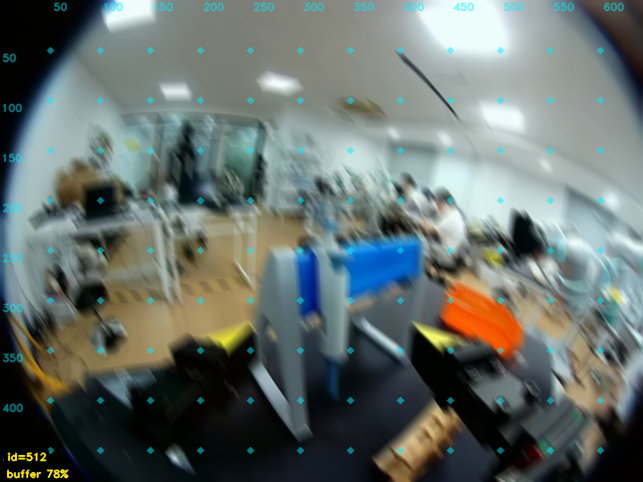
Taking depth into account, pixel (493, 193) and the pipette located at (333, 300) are 5.3m apart.
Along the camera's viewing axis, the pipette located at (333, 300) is 0.2m out.
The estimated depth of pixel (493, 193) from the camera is 3.7m.
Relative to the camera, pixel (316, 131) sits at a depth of 4.5m.
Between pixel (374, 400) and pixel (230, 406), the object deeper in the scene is pixel (374, 400).
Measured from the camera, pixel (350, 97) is 3.1m away.
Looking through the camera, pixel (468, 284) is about 2.8m away.
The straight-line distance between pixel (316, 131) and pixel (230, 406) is 5.2m.
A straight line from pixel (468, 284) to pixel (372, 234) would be 1.7m long.
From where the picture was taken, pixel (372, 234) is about 3.1m away.
